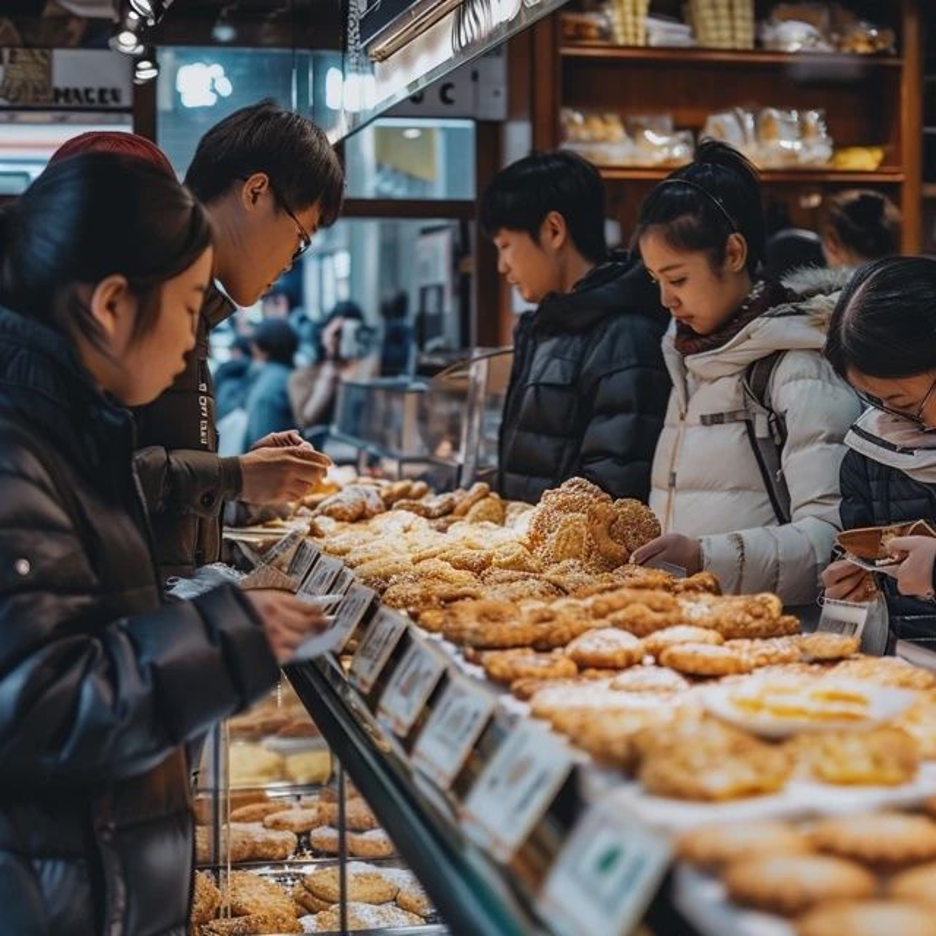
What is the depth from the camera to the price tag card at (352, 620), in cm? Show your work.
Edges: (372, 589), (336, 651)
Real size parallel to the image plane ≈ 11.5 cm
Apparent size = sqrt((372 - 336)^2 + (651 - 589)^2) = 72 px
Focal length ≈ 1540 px
Distance = focal length * real size / apparent size = 1540 * 11.5 / 72 = 246.0 cm
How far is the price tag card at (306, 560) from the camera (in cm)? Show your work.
Edges: (313, 543), (292, 578)
Real size parallel to the image plane ≈ 8.6 cm
Apparent size = sqrt((313 - 292)^2 + (578 - 543)^2) = 41 px
Distance = focal length * real size / apparent size = 1540 * 8.6 / 41 = 323.0 cm
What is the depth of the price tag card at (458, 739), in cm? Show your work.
Edges: (477, 684), (426, 778)
Real size parallel to the image plane ≈ 12.1 cm
Apparent size = sqrt((477 - 426)^2 + (778 - 684)^2) = 107 px
Distance = focal length * real size / apparent size = 1540 * 12.1 / 107 = 174.1 cm
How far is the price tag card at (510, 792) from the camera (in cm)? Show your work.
Edges: (552, 732), (477, 843)
Real size parallel to the image plane ≈ 13.1 cm
Apparent size = sqrt((552 - 477)^2 + (843 - 732)^2) = 134 px
Distance = focal length * real size / apparent size = 1540 * 13.1 / 134 = 150.6 cm
